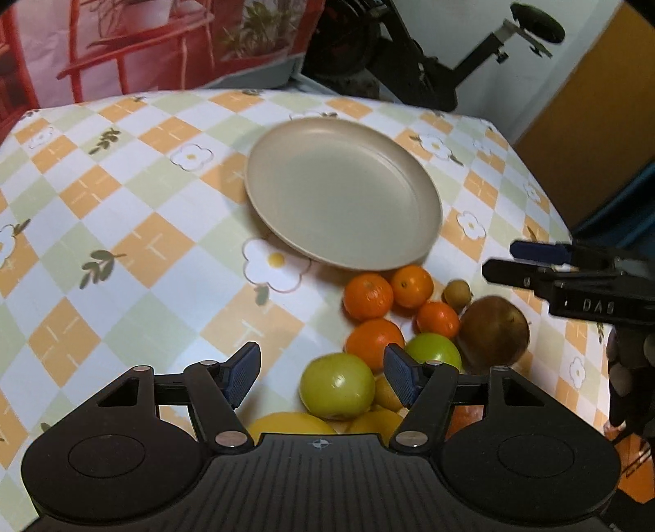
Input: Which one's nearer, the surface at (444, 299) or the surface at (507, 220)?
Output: The surface at (444, 299).
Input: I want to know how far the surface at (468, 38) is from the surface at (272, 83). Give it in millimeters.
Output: 882 millimetres.
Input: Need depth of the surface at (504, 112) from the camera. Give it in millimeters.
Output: 1067 millimetres.
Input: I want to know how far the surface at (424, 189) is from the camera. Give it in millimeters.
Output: 310 millimetres.
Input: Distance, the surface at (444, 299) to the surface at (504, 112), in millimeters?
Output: 1322 millimetres.
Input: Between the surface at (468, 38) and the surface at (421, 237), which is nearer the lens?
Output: The surface at (421, 237).
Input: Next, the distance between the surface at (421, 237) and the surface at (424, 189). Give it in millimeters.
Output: 67 millimetres.
